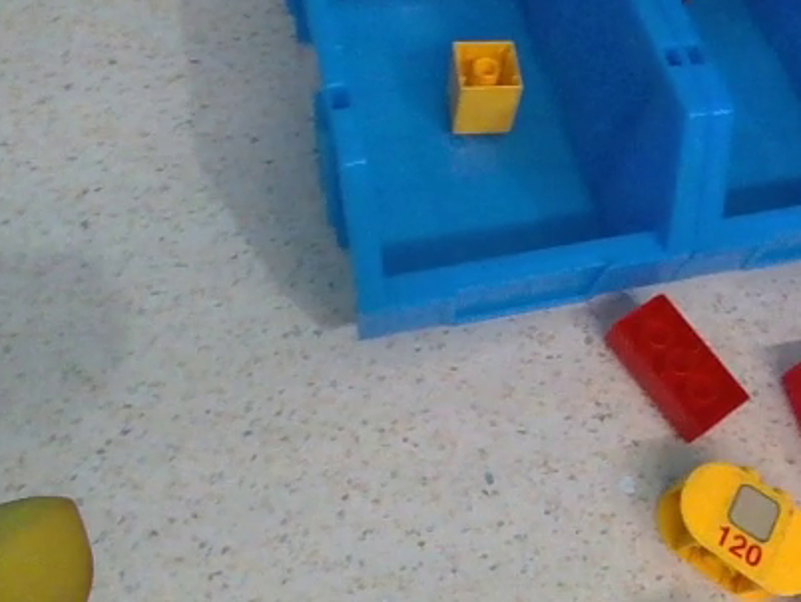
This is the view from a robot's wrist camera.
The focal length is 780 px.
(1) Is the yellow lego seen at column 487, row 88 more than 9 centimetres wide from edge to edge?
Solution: no
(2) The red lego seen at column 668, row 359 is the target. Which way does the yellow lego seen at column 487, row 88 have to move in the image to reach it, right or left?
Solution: right
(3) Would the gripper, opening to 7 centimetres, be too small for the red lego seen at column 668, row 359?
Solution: no
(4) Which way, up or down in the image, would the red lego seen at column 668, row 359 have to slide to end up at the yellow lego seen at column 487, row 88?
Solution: up
